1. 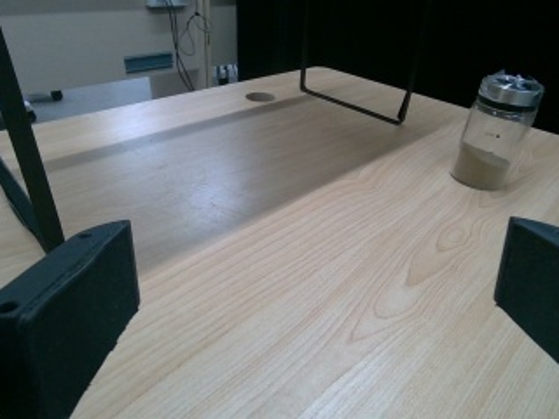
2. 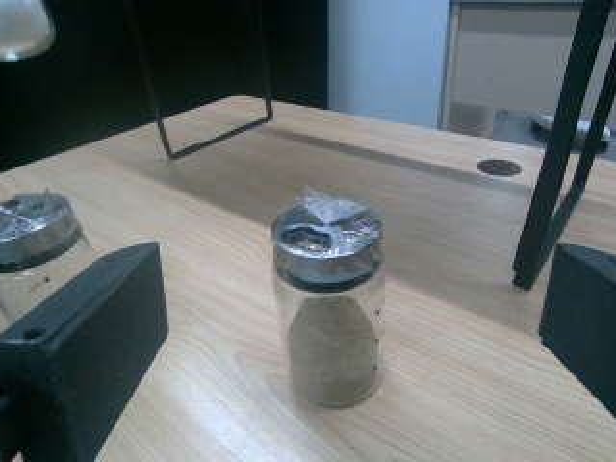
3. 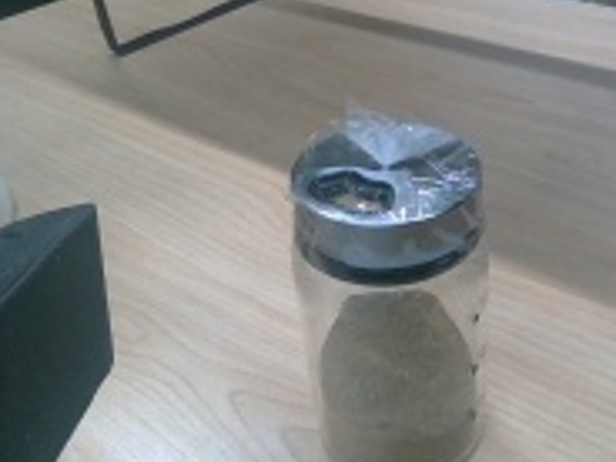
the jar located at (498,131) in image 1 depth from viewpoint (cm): 41.4
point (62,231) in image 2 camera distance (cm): 27.0
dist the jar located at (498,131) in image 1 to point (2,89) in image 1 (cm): 44.3
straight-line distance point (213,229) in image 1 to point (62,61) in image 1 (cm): 144.9
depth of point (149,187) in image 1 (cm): 41.1
